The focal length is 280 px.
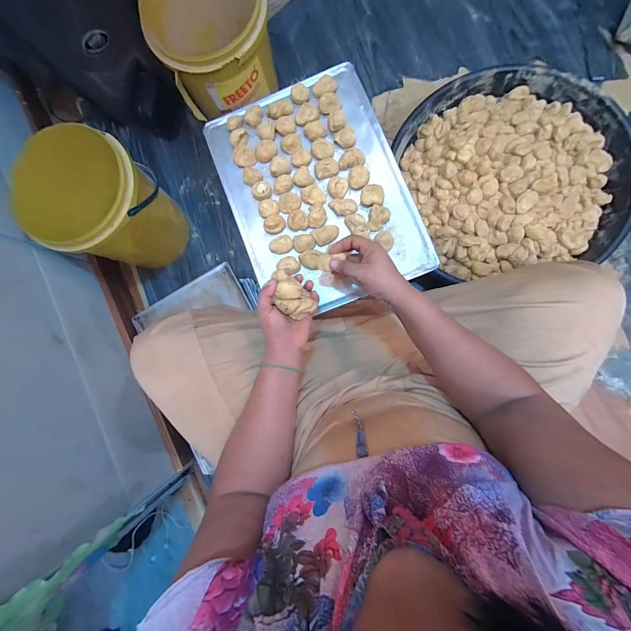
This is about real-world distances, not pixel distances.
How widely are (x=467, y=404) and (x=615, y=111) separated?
0.80m

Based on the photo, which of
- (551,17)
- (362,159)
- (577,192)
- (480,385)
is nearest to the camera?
(480,385)

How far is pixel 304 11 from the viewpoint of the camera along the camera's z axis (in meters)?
0.87

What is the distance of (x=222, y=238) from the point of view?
904 millimetres

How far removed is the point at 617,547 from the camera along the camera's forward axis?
6.70 inches

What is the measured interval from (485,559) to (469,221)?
0.68 meters

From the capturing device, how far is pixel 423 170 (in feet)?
2.37

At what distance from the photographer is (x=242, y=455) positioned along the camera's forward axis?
1.230 feet

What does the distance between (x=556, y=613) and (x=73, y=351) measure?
0.84m

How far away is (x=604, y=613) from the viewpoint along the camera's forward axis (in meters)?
0.15

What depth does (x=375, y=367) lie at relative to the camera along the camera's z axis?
57.0 cm

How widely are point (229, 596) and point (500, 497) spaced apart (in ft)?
0.74

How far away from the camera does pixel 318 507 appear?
0.868ft

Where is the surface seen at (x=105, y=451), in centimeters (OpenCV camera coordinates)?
(-46.7, 30.2, 61.8)

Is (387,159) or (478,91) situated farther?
(478,91)

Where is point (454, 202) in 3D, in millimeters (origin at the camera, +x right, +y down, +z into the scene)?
(347, -282, 694)

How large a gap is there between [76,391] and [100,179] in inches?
21.10

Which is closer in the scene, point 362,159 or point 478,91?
point 362,159

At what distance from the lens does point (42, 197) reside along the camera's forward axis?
64.8cm

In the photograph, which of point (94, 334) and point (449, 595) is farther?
point (94, 334)

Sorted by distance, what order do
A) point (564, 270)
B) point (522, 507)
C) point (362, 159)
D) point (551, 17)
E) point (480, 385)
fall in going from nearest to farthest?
point (522, 507) < point (480, 385) < point (564, 270) < point (362, 159) < point (551, 17)

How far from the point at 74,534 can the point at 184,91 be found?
97.7 centimetres

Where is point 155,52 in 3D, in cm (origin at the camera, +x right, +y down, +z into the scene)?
(-35.4, -58.2, 61.7)
